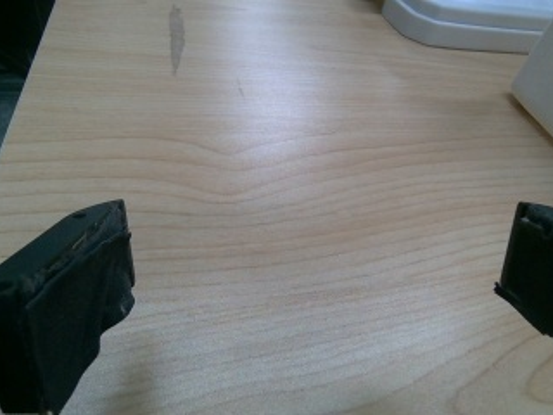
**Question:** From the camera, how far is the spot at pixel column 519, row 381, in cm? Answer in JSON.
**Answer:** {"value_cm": 14.3}

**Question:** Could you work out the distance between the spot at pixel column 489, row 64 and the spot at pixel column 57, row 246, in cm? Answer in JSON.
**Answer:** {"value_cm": 39.4}

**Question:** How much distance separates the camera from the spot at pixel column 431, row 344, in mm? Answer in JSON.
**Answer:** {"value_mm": 148}

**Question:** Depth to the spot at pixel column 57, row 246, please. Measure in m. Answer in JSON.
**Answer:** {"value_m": 0.065}

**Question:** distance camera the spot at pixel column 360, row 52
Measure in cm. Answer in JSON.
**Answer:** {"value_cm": 32.0}

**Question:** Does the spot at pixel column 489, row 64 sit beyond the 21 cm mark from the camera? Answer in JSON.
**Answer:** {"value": true}

